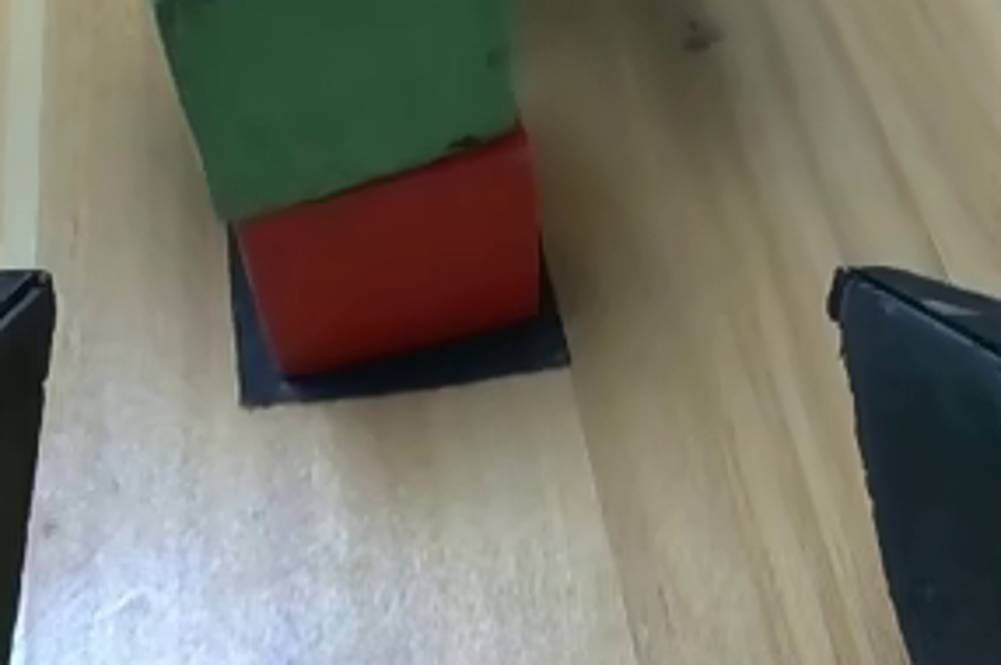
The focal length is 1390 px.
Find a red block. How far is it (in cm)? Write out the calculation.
Location: (407, 264)
Edges: (261, 311), (537, 219)
Size in pixels = sqrt((537 - 261)^2 + (311 - 219)^2) = 291 px
True size ≈ 4.0 cm
Depth = focal length * true size / size in pixels = 1390 * 4.0 / 291 = 19.1 cm
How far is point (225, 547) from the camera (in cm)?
19.0
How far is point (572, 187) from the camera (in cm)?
22.0
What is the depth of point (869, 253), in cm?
20.5
